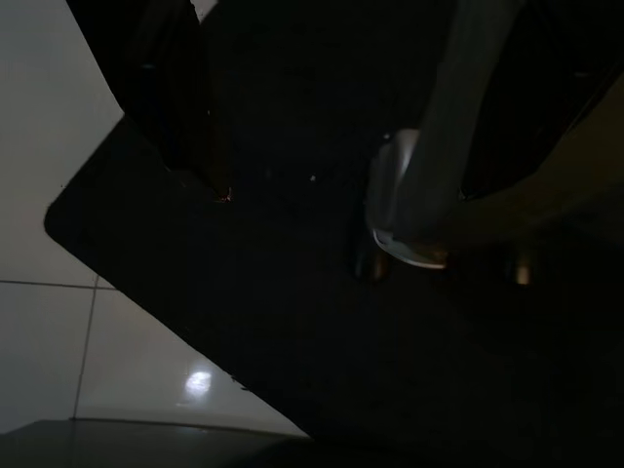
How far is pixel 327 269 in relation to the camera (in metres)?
0.61

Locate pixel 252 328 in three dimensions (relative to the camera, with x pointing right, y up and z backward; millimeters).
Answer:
(-97, -135, -606)

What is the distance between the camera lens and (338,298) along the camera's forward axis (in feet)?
1.98

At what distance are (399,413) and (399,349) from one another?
96 millimetres

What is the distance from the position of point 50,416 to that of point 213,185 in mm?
716

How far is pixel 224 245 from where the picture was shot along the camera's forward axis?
24.42 inches

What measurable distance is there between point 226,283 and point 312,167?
0.753 ft

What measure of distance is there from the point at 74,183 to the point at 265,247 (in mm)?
345

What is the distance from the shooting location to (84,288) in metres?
0.64

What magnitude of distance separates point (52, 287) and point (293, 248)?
0.41m

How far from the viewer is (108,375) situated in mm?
617

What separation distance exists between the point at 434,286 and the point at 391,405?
19.2 centimetres

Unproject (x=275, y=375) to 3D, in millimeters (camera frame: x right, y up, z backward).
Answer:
(-59, -206, -596)

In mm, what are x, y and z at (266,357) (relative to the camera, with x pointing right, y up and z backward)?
(-73, -178, -599)

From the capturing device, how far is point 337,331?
600mm

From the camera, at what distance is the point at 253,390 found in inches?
23.57

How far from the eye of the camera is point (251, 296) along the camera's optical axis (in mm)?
611

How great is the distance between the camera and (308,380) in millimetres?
594
